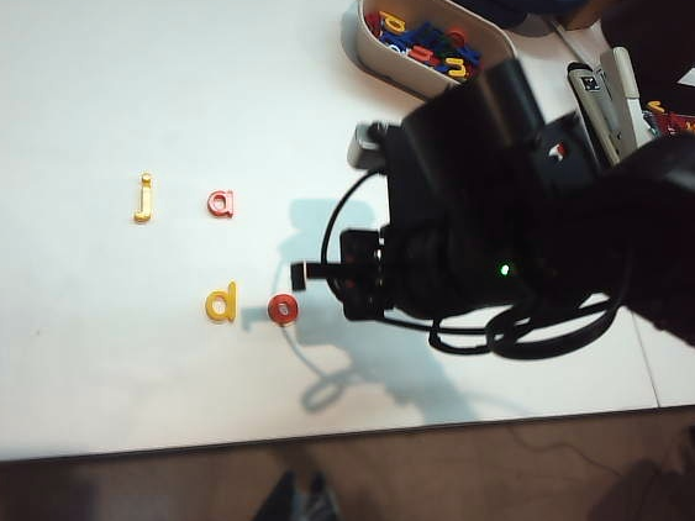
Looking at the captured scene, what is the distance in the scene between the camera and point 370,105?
587 mm

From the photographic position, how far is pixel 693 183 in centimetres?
19.8

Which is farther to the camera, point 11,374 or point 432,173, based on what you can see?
point 11,374

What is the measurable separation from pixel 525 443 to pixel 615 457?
27.5cm

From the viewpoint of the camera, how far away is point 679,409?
59.5 centimetres

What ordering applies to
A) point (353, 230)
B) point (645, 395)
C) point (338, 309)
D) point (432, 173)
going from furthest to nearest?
point (645, 395), point (338, 309), point (353, 230), point (432, 173)

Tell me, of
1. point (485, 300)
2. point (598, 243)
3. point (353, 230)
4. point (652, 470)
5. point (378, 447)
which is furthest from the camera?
point (652, 470)

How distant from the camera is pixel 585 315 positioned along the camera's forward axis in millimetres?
223

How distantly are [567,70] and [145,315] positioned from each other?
611mm

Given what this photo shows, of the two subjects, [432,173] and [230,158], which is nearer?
[432,173]

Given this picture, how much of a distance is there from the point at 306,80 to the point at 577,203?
1.310 ft

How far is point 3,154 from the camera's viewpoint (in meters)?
0.43

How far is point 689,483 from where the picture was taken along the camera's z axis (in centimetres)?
148.8

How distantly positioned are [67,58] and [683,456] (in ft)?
5.58

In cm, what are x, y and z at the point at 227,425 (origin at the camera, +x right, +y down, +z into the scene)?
(-8.9, 12.2, 41.6)

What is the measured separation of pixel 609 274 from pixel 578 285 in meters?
0.01

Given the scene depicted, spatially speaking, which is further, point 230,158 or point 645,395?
point 645,395

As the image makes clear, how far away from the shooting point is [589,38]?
2.567 ft

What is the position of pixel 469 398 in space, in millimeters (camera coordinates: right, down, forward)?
(110, 124, 500)

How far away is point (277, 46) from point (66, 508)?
2.569 feet

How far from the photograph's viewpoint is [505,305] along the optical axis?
0.899ft

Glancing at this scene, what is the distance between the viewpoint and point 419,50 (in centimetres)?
62.5

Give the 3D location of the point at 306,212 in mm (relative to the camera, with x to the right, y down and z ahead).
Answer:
(-37, -43, 509)
